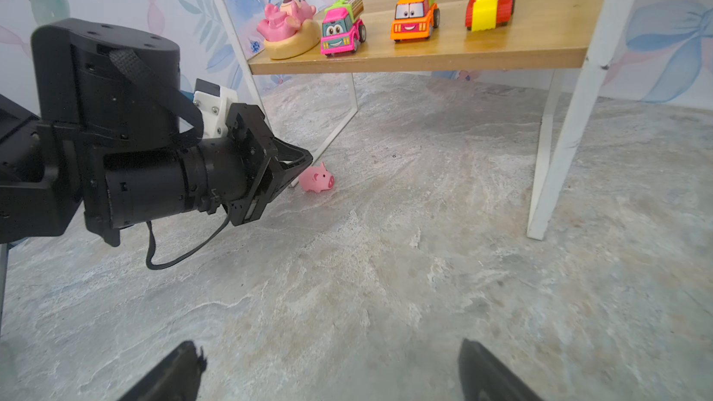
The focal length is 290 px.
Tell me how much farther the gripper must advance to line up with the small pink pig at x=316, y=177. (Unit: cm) 27.4cm
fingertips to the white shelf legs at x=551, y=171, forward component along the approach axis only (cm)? 13.2cm
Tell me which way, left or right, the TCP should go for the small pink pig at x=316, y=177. left
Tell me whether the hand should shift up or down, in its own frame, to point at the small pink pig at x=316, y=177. down
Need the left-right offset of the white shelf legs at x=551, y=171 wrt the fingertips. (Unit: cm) right: 16.5cm
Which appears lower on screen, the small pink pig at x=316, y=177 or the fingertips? the fingertips
